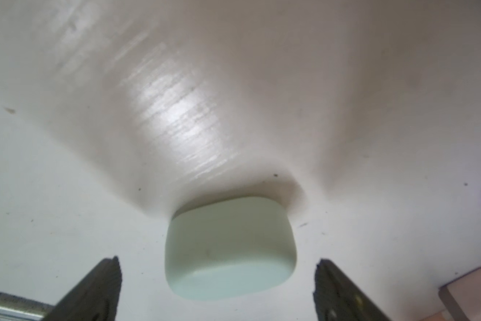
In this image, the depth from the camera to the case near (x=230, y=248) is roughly 9.4 cm.
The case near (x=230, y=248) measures 5.6 cm across.
